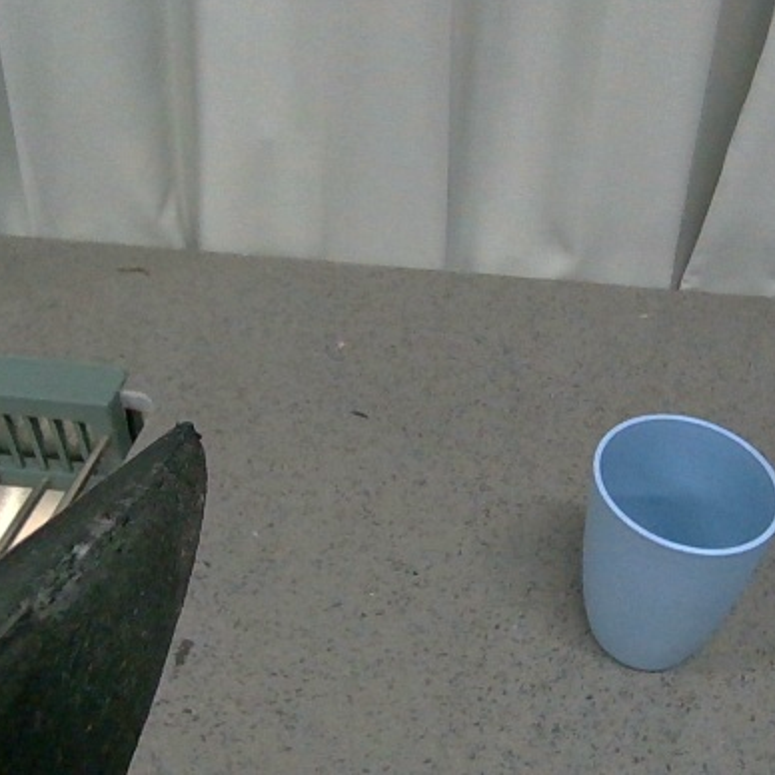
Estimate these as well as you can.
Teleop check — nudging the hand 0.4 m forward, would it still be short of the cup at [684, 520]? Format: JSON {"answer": false}
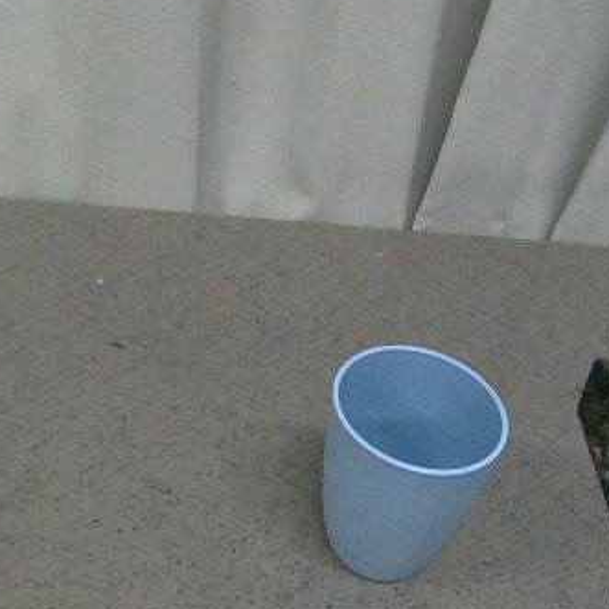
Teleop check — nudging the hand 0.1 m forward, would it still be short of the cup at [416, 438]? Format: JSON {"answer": true}
